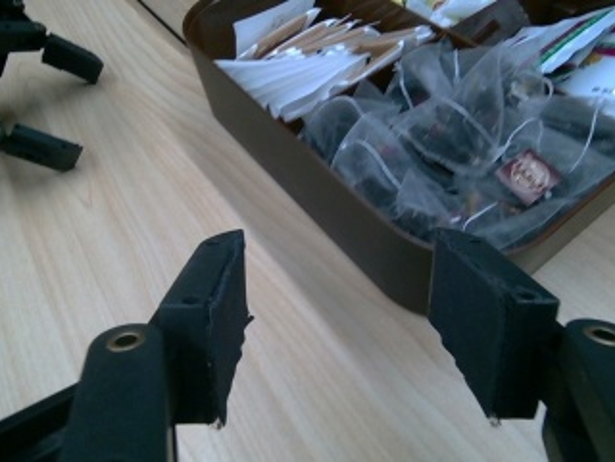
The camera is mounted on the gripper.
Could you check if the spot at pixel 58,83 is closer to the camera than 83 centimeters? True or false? True
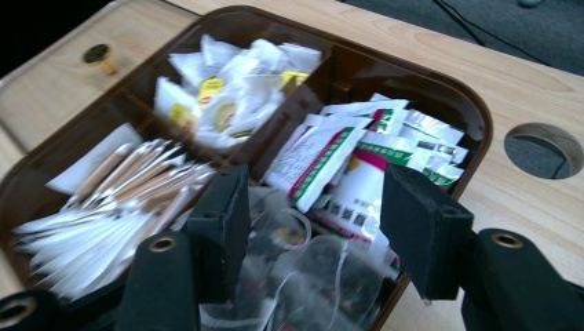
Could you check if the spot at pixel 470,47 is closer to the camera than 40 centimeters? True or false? True
